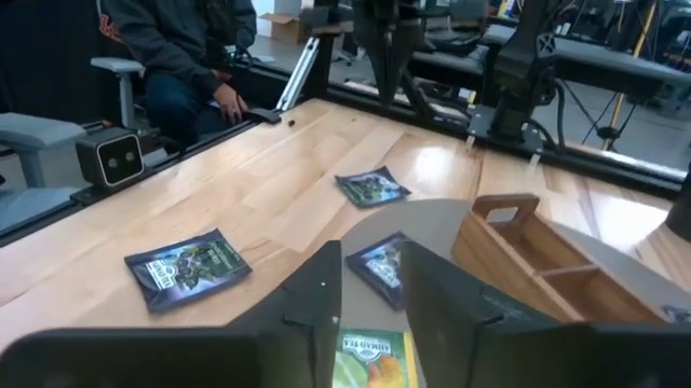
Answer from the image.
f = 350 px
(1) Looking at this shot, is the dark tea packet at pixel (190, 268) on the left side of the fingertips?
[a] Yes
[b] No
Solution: [a]
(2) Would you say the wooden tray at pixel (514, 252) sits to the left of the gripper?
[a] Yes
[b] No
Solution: [b]
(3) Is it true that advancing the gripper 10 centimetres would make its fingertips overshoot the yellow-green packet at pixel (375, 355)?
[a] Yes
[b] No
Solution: [a]
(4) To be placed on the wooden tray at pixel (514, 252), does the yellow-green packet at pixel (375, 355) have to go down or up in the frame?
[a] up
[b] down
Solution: [a]
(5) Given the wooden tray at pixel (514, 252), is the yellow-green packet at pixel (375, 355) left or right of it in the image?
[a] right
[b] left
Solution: [b]
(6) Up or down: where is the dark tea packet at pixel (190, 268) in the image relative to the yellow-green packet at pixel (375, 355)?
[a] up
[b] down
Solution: [a]
